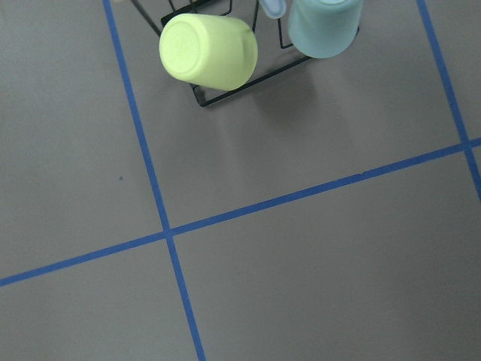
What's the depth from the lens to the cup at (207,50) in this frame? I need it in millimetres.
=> 311 millimetres
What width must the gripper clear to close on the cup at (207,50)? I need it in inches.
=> 2.6 inches
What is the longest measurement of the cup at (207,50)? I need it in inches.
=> 4.0 inches
